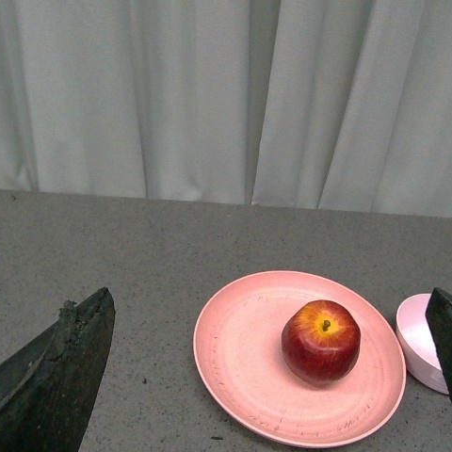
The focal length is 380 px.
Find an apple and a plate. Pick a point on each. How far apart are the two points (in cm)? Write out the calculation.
Apple: at (321, 334), depth ≈ 36.3 cm
Plate: at (244, 371), depth ≈ 40.2 cm
Gap across the image ≈ 8.9 cm
Depth gap = 40.2 - 36.3 = 3.9 cm
Total distance = √(gap across the image² + depth gap²) = √(8.9² + 3.9²) = 9.7 cm
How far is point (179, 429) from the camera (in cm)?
35.1
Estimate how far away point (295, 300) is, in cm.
49.0
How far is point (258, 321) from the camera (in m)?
0.460
